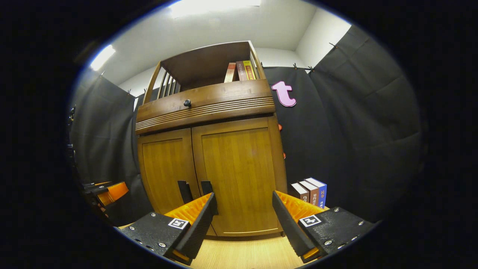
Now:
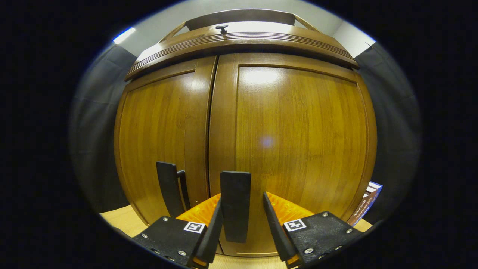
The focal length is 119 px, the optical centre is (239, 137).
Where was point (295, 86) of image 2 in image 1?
[226, 143]
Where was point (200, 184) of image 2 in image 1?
[196, 188]
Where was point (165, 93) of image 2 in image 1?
[171, 149]
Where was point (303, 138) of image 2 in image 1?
[231, 166]
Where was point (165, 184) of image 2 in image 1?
[182, 189]
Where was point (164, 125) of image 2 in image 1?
[175, 165]
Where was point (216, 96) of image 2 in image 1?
[195, 152]
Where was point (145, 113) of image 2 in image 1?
[162, 159]
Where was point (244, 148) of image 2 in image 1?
[209, 172]
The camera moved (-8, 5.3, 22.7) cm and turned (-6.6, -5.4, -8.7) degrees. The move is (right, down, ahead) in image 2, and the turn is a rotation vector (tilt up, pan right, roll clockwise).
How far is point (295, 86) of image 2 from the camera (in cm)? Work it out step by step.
Same point in image 1: (226, 143)
Lens distortion: too large to triangulate
Depth by eye ≈ 13.4 cm
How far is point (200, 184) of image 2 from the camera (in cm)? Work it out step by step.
Same point in image 1: (196, 188)
Lens distortion: too large to triangulate
Depth by eye ≈ 14.0 cm
